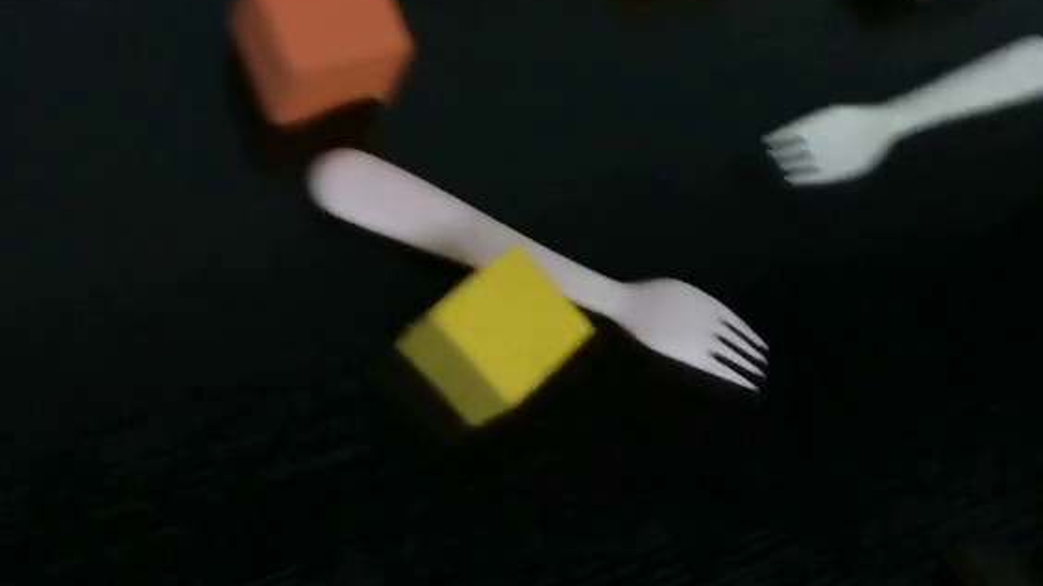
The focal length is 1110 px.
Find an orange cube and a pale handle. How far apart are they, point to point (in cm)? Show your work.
Orange cube: pixel (319, 26), depth ≈ 31.9 cm
Pale handle: pixel (363, 189), depth ≈ 34.4 cm
Offset across the image ≈ 4.3 cm
Depth offset = 34.4 − 31.9 = 2.5 cm
Distance = √(offset across the image² + depth offset²) = √(4.3² + 2.5²) = 5.0 cm
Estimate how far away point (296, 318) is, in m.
0.33
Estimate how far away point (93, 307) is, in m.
0.31
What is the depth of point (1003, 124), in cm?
46.1
